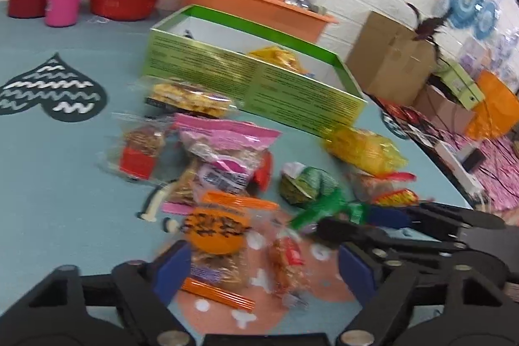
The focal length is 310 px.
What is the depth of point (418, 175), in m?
0.427
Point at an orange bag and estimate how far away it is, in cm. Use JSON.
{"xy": [216, 231], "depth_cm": 17.5}
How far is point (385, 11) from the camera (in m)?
0.877
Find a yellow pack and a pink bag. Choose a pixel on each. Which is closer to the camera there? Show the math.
Yellow pack: at (363, 149), depth ≈ 31.4 cm
Pink bag: at (225, 147), depth ≈ 22.0 cm
Depths: 22.0 < 31.4
Closer to the camera: pink bag
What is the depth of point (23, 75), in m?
0.275
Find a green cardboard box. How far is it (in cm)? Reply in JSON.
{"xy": [258, 84], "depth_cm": 35.3}
